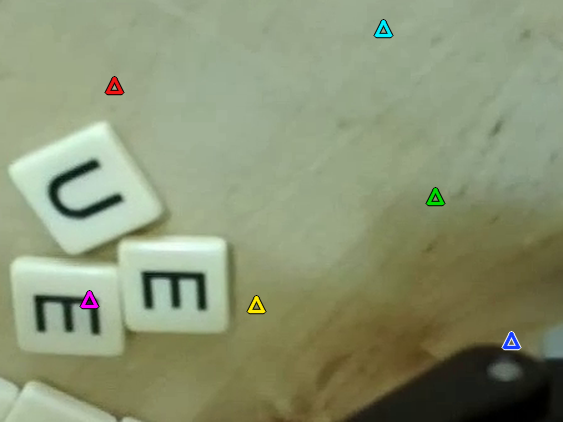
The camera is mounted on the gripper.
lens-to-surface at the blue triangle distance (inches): 6.9
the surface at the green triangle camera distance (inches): 6.4
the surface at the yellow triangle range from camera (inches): 6.9
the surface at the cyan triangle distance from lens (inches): 6.0
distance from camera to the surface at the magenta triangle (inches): 6.9
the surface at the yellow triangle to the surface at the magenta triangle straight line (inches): 1.2
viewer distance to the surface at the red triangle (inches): 6.3
